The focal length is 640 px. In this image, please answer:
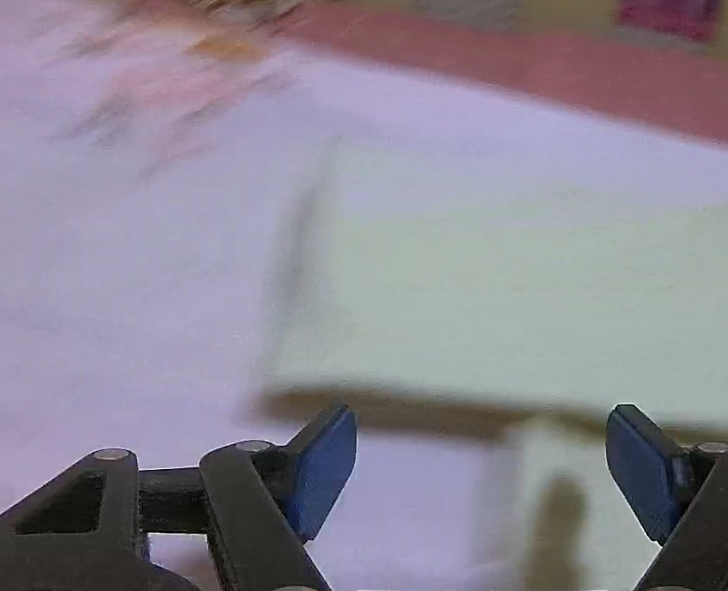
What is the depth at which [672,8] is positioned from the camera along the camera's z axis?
6.999 ft

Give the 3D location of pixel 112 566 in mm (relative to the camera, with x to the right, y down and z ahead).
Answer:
(-32, 32, 69)

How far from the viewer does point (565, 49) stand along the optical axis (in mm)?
1620

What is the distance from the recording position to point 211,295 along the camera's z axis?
0.247 m

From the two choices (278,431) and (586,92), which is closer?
(278,431)

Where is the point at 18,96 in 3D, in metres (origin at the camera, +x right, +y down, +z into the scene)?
(-0.222, -0.118, 0.349)

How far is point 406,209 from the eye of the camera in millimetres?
295

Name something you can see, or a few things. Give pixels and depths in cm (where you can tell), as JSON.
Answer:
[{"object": "pale yellow-green knitted garment", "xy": [621, 306]}, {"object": "lilac flowered bedspread", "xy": [11, 254], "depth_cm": 25.2}, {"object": "pink bedspread", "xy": [570, 74], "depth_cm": 141.1}]

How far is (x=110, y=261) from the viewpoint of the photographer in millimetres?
257

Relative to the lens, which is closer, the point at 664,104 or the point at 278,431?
the point at 278,431

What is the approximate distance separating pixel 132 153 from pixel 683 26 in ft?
8.207

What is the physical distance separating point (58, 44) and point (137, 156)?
0.169 m

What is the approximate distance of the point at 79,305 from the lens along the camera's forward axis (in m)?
0.235

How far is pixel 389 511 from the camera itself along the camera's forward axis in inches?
7.10

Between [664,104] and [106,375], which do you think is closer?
[106,375]

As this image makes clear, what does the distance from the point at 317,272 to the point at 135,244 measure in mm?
82

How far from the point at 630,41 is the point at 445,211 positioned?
7.881 feet

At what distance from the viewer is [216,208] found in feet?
0.955
